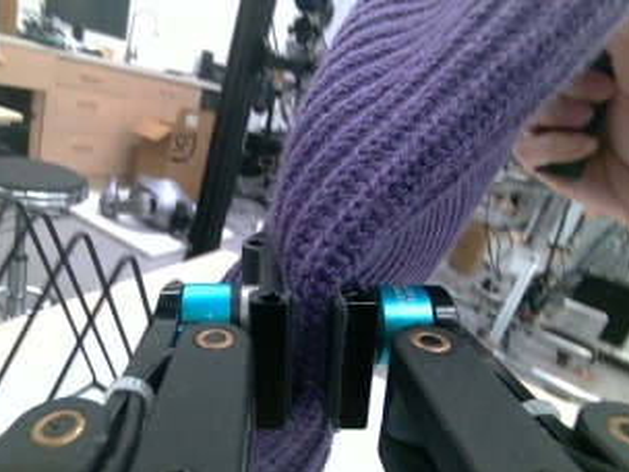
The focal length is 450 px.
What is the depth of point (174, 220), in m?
2.471
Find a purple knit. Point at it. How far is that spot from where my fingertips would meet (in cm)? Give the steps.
Where the fingertips would meet: at (288, 277), depth ≈ 11.4 cm
Purple knit: at (441, 73), depth ≈ 8.2 cm
Ahead = object depth − fingertip depth = 8.2 − 11.4 = -3.2 cm
Right of the fingertips ≈ 2.6 cm
Down from the fingertips ≈ -4.0 cm
Distance = √(ahead² + right² + down²) = √((-3.2)² + 2.6² + (-4.0)²) = 5.7 cm
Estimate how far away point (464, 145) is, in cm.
8.1
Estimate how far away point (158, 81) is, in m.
3.144
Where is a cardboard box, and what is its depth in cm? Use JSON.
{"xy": [174, 143], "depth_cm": 299.5}
